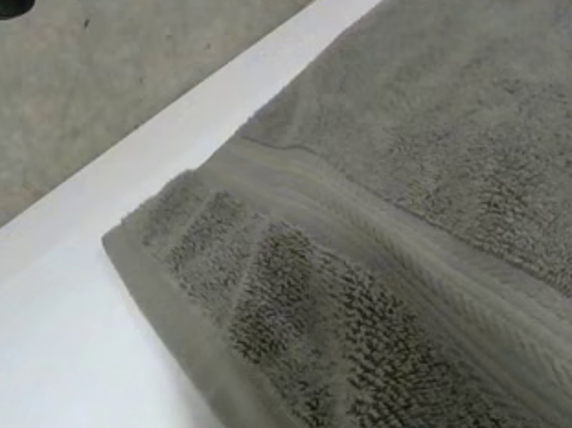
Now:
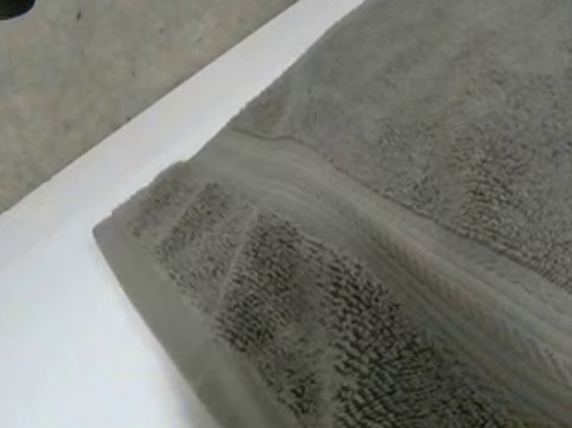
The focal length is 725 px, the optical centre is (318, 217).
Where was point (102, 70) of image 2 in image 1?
[109, 77]
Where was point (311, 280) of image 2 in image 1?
[324, 291]
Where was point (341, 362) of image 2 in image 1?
[355, 375]
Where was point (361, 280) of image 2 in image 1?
[374, 291]
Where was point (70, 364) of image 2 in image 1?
[80, 374]
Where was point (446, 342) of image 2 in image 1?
[460, 357]
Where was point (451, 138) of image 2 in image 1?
[462, 148]
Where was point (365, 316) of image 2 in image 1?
[379, 328]
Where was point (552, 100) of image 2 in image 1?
[564, 110]
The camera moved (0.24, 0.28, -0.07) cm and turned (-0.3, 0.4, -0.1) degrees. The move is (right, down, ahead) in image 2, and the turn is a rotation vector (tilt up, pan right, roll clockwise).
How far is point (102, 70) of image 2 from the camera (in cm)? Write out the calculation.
Match in image 1: (109, 77)
Lens distortion: small
Without the rotation = (109, 77) rotated by (0.3, -0.4, 0.1) degrees = (104, 72)
Parallax in x = 104 - 102 = 2 px, too small to triangulate
Estimated depth ≈ 64.7 cm
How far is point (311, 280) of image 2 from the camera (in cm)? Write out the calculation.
Match in image 1: (324, 291)
Lens distortion: small
Without the rotation = (324, 291) rotated by (0.3, -0.4, 0.1) degrees = (319, 287)
Parallax in x = 319 - 311 = 8 px, too small to triangulate
Estimated depth ≈ 24.8 cm
